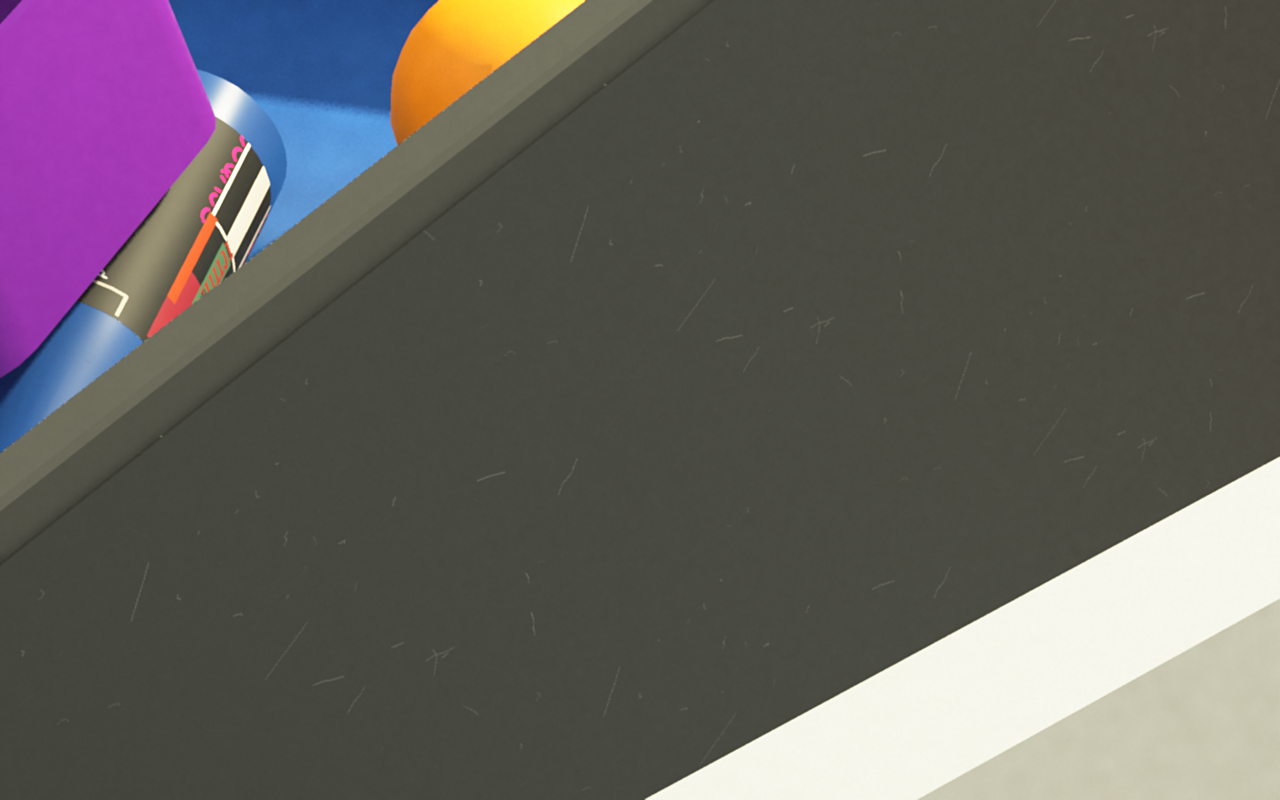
(1) Say the depth of the spot at pixel x=524, y=6. Report lengths in metres.
Solution: around 1.43 m
(2) From the camera's point of view, is the spot at pixel x=90, y=249 more than 3 m away? Yes or no?
Solution: no
(3) What distance separates the spot at pixel x=466, y=21 from the camera in metres?
Solution: around 1.43 m
(4) How far back from the lens is the spot at pixel x=750, y=612 in metres?
Solution: around 0.83 m
(5) How far off is the spot at pixel x=107, y=256 from whoever took this picture in metres?
Solution: around 1.36 m
(6) Which one is more in the foreground, the spot at pixel x=878, y=621 or the spot at pixel x=165, y=420?
Solution: the spot at pixel x=165, y=420
